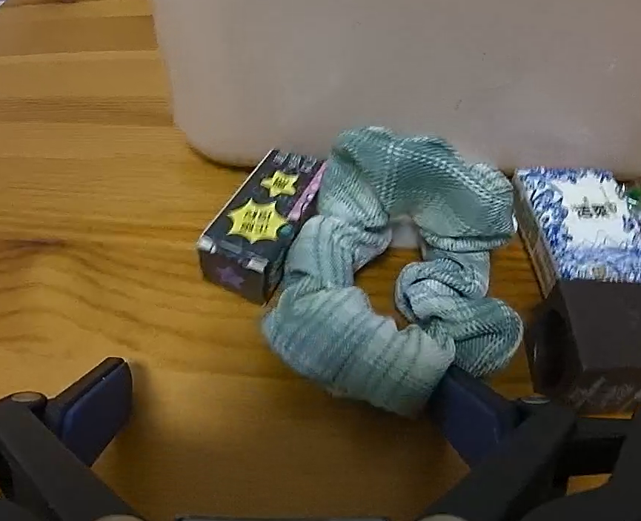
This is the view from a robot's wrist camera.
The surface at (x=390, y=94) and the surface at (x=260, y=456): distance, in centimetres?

approx 12.2 centimetres

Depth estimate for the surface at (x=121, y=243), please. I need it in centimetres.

Approximately 19.5 centimetres.

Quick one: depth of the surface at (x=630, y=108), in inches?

The depth is 7.4 inches.

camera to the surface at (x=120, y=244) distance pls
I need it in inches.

7.6 inches, roughly.

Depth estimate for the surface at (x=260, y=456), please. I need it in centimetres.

Close to 14.8 centimetres.

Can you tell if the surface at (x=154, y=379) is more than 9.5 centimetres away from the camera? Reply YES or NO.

YES.

